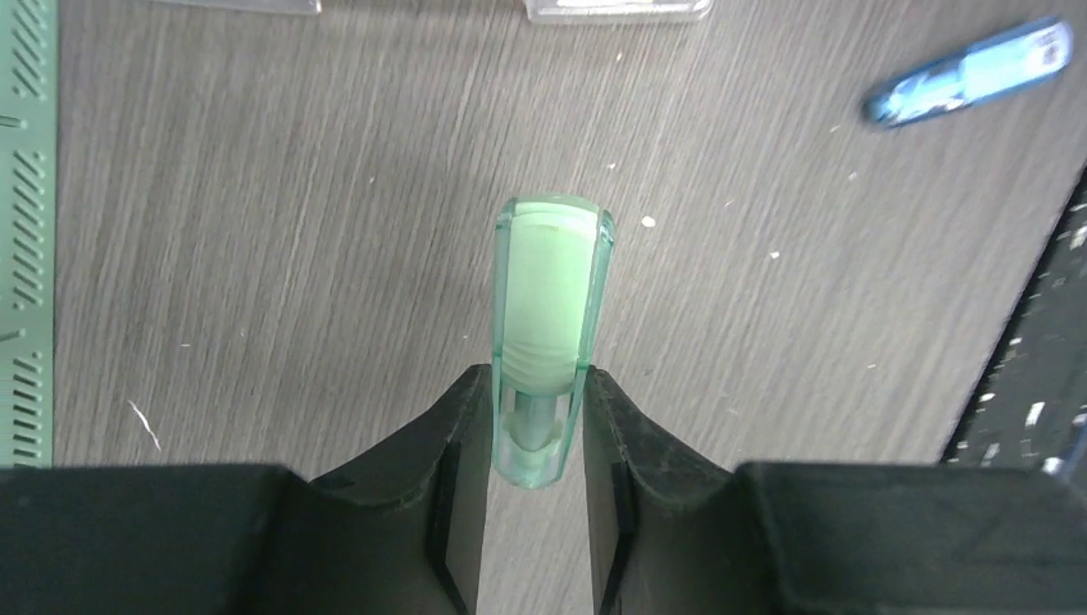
[request] Imagine showing someone this image flipped left-to-right; which object would they see farther left, the blue pen at (1017, 58) or the green pen at (553, 231)?
A) the green pen
B) the blue pen
[reply] B
[request] If this image were split down the middle into two tiles, which tile would lack the blue pen at (1017, 58), right or left?
A) left
B) right
[reply] A
[request] Is it true that the blue pen at (1017, 58) is closer to the camera than the green pen at (553, 231)?
A) yes
B) no
[reply] B
[request] If a function returns true when its first argument is nearer the camera, does `check(the green pen at (553, 231), the blue pen at (1017, 58))` return true?
A) yes
B) no
[reply] A
